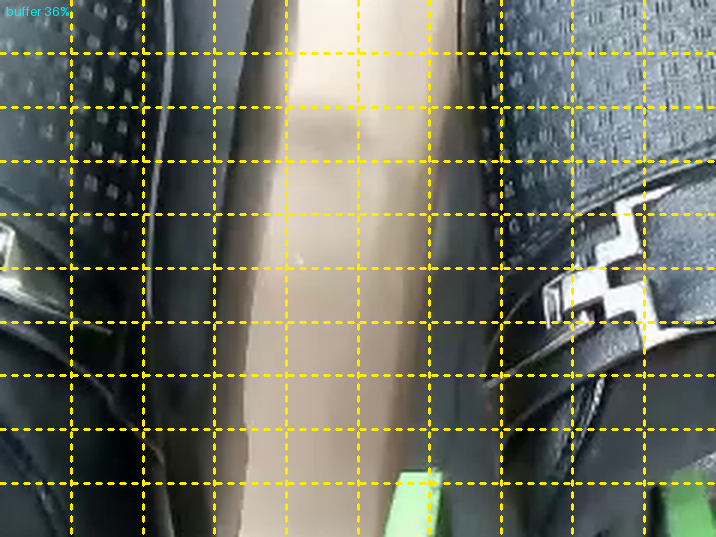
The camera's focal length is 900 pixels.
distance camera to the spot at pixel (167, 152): 193 mm.
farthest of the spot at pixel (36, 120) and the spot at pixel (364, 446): The spot at pixel (364, 446).
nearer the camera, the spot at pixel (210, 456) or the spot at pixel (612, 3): The spot at pixel (612, 3).
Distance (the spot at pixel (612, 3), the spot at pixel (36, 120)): 99 mm.
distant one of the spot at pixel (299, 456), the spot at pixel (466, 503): The spot at pixel (299, 456).
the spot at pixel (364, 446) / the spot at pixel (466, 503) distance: 79 mm.
